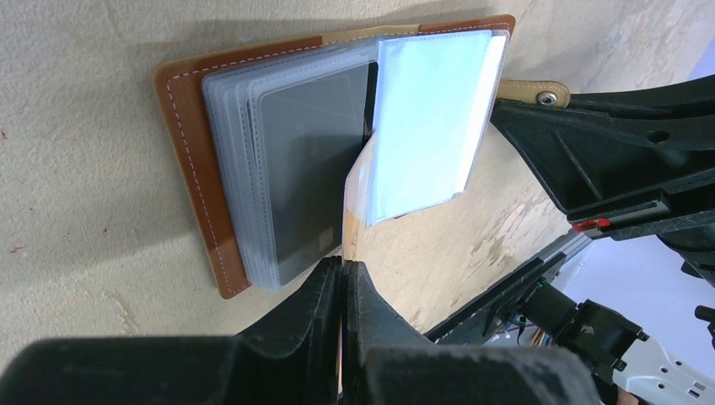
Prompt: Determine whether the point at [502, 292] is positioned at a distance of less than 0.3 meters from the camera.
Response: No

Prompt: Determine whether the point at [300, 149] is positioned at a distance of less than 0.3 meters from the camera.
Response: Yes

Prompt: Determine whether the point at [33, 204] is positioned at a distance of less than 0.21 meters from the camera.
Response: Yes

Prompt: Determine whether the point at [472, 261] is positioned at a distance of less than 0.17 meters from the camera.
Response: No

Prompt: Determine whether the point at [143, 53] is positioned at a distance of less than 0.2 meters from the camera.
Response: Yes

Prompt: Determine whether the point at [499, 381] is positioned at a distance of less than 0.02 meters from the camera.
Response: No

